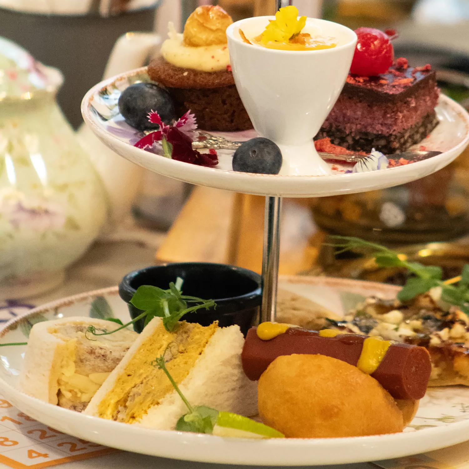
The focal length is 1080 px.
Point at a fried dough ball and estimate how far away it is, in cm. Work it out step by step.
Position in the image: (324, 399)
Opposite edges: (258, 387), (401, 413)
Size in the image = √((401 − 258)² + (413 − 387)²) = 145 px
True size ≈ 5.3 cm
Depth = focal length × true size / size in the image = 1080 × 5.3 / 145 = 39.5 cm
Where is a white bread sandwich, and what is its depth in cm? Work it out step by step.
Position in the image: (188, 371)
Opposite edges: (91, 399), (240, 361)
Size in the image = √((240 − 91)² + (399 − 361)²) = 154 px
True size ≈ 5.9 cm
Depth = focal length × true size / size in the image = 1080 × 5.9 / 154 = 41.4 cm
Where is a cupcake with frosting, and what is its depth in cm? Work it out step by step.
Position in the image: (201, 72)
Opposite edges: (187, 18), (218, 130)
Size in the image = √((218 − 187)² + (130 − 18)²) = 116 px
True size ≈ 4.7 cm
Depth = focal length × true size / size in the image = 1080 × 4.7 / 116 = 43.8 cm
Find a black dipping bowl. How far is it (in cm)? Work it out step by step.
Position in the image: (203, 286)
Opposite edges: (121, 282), (260, 299)
Size in the image = √((260 − 121)² + (299 − 282)²) = 140 px
True size ≈ 6.3 cm
Depth = focal length × true size / size in the image = 1080 × 6.3 / 140 = 48.6 cm
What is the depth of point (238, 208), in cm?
60.0
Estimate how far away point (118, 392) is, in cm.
41.4
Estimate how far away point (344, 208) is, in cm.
64.5
